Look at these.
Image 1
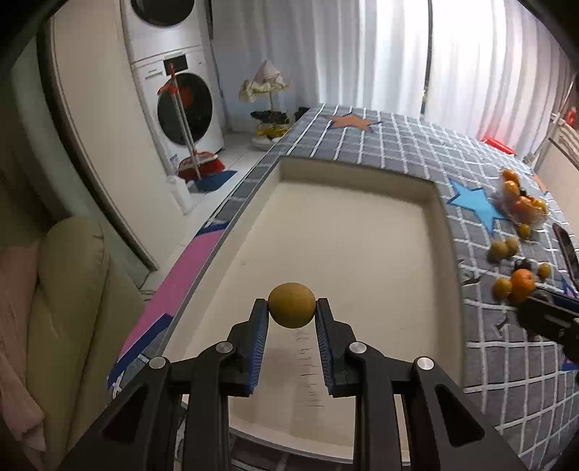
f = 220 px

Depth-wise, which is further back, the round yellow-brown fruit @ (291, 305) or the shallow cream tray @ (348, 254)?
shallow cream tray

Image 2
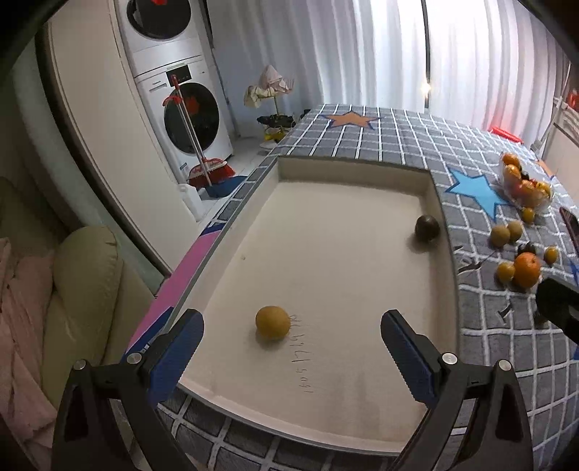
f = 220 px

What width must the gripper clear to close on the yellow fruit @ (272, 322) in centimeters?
2.6

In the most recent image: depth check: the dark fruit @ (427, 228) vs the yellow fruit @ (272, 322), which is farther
dark fruit

